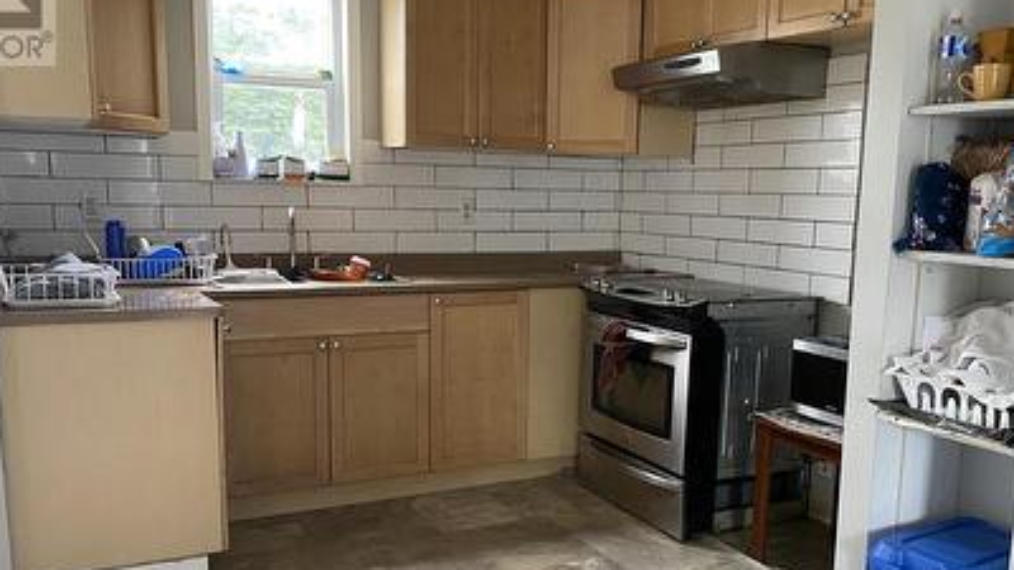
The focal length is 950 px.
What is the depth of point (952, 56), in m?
2.451
